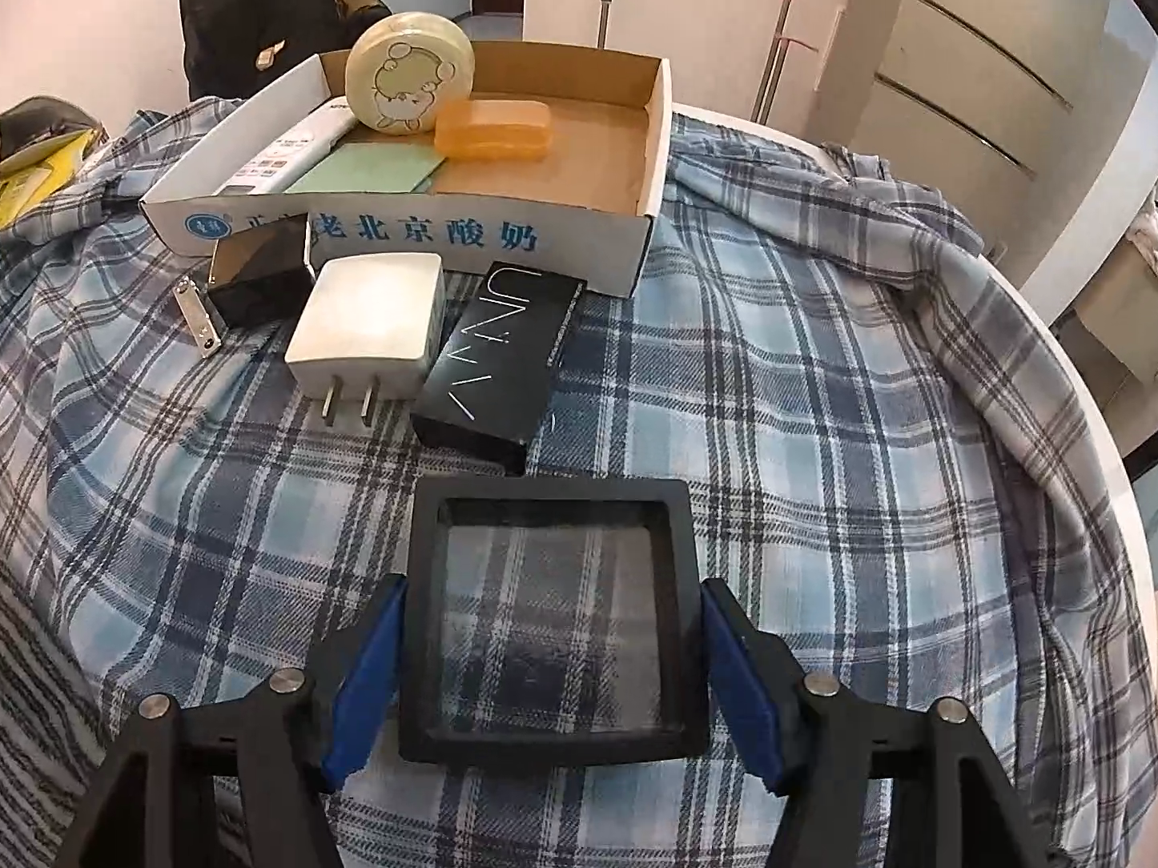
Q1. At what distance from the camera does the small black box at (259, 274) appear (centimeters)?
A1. 14 centimeters.

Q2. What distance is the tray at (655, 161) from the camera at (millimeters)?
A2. 156 millimeters.

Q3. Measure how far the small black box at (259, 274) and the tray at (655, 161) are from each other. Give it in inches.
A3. 6 inches.

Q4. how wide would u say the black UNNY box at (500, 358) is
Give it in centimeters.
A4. 3 centimeters.

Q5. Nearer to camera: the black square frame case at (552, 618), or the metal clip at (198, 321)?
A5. The black square frame case.

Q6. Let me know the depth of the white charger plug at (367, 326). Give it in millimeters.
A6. 139 millimeters.

